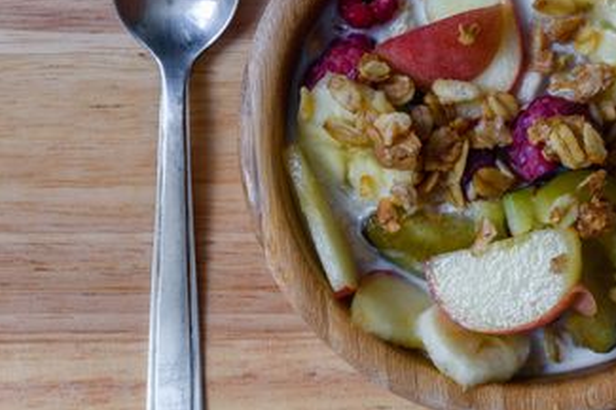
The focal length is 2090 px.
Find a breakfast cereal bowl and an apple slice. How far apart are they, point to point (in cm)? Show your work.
Breakfast cereal bowl: at (525, 133), depth ≈ 52.3 cm
Apple slice: at (510, 281), depth ≈ 51.9 cm
Offset across the image ≈ 3.7 cm
Depth offset = 52.3 − 51.9 = 0.4 cm
Straight-line distance = √(offset across the image² + depth offset²) = √(3.7² + 0.4²) = 3.7 cm
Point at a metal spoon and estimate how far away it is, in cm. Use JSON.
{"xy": [173, 27], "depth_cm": 57.8}
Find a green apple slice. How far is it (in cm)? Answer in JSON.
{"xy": [323, 224], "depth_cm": 53.2}
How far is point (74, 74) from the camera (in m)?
0.583
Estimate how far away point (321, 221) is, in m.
0.532
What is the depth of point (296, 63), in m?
0.542
